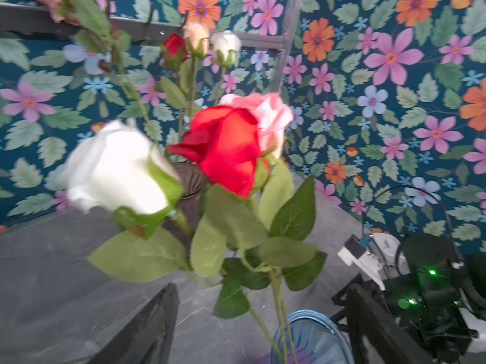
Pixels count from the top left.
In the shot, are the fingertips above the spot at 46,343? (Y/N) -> Y.
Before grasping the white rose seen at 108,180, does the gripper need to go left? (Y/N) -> Y
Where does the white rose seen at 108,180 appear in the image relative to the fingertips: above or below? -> The white rose seen at 108,180 appears above the fingertips in the image.
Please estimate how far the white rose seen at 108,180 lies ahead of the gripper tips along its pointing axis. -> The white rose seen at 108,180: 36 millimeters.
